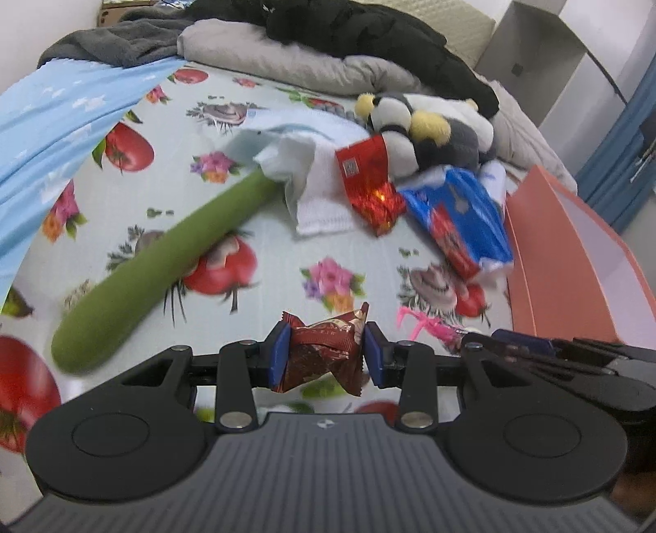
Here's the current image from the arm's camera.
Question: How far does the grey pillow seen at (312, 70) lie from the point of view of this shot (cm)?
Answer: 51.5

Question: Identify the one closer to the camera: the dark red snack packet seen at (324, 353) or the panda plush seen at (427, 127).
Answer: dark red snack packet

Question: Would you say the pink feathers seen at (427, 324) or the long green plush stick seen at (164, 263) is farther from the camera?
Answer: pink feathers

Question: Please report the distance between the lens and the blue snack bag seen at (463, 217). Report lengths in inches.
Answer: 13.2

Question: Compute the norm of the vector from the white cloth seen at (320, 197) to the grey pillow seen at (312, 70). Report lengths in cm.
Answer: 38.3

